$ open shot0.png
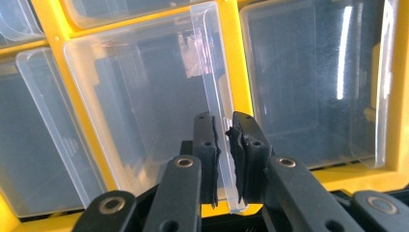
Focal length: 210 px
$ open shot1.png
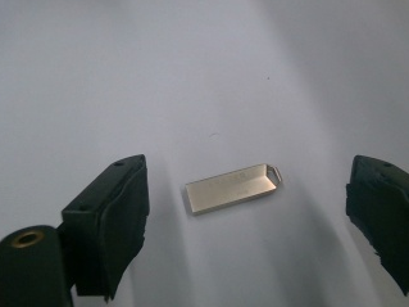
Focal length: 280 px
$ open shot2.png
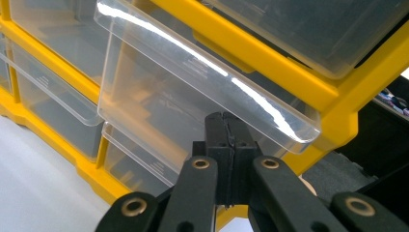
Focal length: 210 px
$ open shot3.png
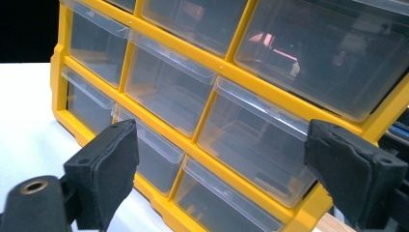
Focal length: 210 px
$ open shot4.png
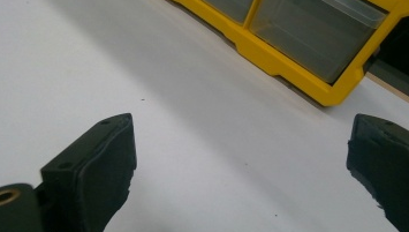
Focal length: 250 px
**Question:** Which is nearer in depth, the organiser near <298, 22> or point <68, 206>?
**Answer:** Point <68, 206>.

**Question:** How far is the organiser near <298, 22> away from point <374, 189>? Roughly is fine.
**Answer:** Approx. 21 cm.

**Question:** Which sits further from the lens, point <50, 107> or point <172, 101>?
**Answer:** Point <172, 101>.

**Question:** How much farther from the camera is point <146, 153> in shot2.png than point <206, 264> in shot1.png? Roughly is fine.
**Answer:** 6 cm.

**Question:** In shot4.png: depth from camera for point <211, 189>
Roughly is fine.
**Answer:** Approx. 16 cm.

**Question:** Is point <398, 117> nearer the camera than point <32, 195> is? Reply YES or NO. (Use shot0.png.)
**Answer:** YES.

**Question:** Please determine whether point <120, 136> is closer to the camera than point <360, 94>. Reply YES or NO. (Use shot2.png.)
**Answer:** NO.

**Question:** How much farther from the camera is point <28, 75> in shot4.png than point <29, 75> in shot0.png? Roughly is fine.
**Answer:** 7 cm.

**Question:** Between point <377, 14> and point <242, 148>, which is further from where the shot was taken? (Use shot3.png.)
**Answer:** Point <242, 148>.

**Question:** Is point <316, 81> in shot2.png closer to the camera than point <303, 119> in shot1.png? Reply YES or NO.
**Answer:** YES.

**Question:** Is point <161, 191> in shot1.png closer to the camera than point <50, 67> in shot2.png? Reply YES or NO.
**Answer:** YES.

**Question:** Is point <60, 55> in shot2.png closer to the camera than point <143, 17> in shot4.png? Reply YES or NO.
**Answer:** YES.

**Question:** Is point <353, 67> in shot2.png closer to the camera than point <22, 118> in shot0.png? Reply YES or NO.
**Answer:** YES.

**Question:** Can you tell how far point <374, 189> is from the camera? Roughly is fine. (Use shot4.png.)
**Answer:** Approx. 8 cm.

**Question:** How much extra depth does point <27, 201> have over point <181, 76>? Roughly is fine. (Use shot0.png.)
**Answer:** Approx. 4 cm.

